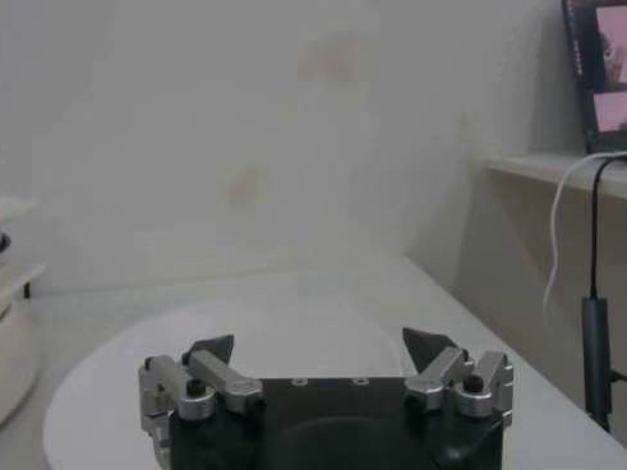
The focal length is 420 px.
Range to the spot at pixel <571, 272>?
~78.4 cm
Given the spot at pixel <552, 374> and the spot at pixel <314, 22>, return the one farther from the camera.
the spot at pixel <552, 374>
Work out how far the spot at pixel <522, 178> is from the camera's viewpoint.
~72.8 cm
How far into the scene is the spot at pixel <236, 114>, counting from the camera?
~63.2 cm
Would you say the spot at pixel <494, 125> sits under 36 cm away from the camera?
no
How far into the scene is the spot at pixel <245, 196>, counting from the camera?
~66.2 cm
